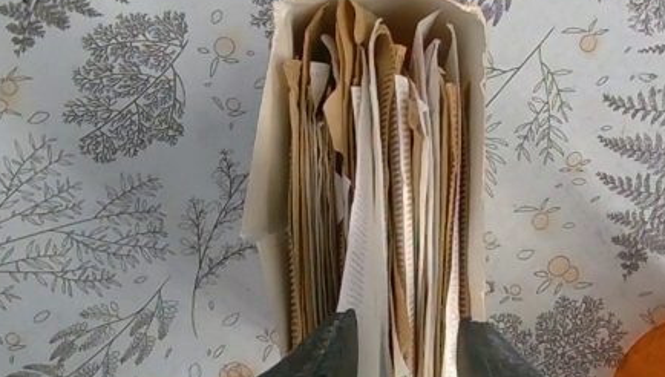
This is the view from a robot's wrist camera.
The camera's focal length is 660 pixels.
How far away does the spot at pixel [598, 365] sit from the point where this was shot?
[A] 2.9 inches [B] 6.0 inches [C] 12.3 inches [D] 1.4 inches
[C] 12.3 inches
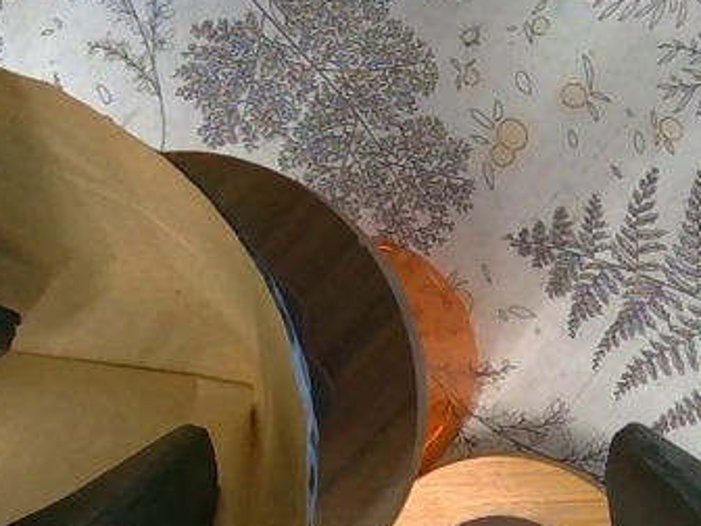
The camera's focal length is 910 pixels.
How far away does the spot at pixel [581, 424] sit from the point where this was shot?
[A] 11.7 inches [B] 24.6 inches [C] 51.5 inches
[A] 11.7 inches
